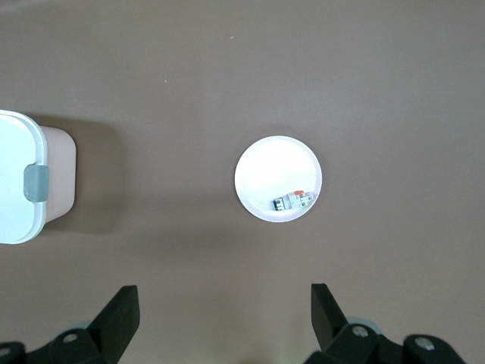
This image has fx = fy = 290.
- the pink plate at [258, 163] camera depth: 0.638 m.
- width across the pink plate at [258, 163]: 0.188 m.
